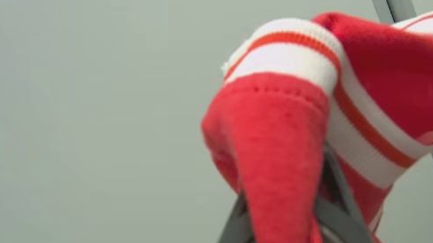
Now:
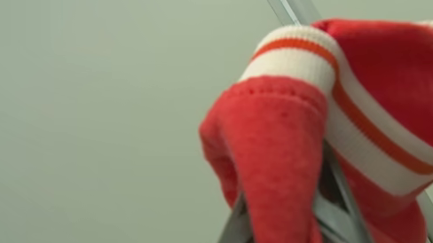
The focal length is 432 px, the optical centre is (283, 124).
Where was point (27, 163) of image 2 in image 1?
out of view
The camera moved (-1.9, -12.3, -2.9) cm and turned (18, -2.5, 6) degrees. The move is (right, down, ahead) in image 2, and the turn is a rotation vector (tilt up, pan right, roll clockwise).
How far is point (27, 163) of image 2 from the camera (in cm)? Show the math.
In image 1: out of view, so can't triangulate
Depth ≈ 49.7 cm
